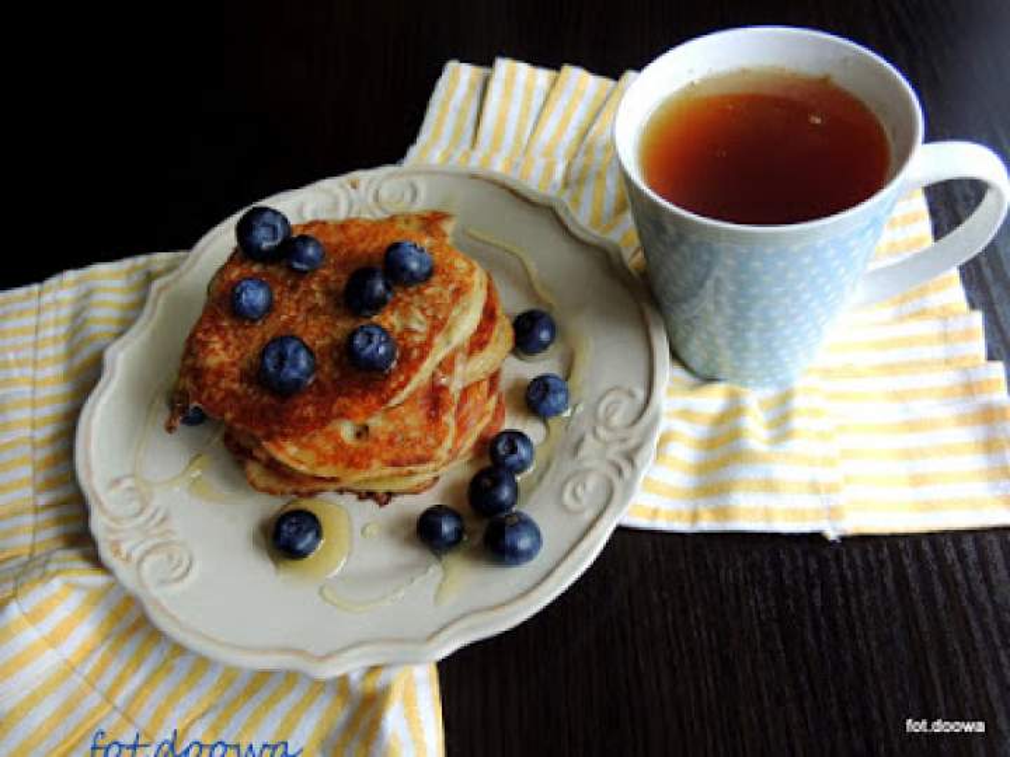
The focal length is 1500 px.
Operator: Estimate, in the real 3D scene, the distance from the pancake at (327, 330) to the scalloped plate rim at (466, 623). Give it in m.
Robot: 0.11 m.
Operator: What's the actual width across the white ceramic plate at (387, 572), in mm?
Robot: 199 mm.
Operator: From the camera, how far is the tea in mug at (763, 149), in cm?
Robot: 49 cm.
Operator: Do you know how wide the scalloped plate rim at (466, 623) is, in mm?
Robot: 182 mm.
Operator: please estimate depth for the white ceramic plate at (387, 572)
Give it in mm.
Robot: 483 mm.
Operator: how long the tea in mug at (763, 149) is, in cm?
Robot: 8 cm.
